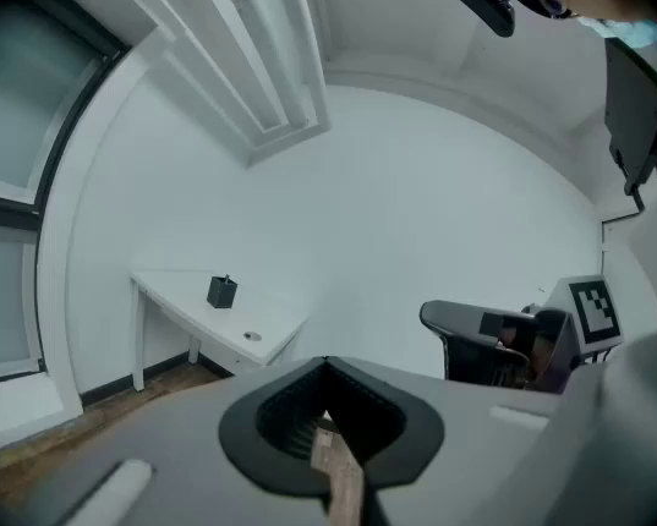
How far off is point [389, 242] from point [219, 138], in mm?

1216

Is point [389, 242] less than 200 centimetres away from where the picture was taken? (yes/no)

Yes.

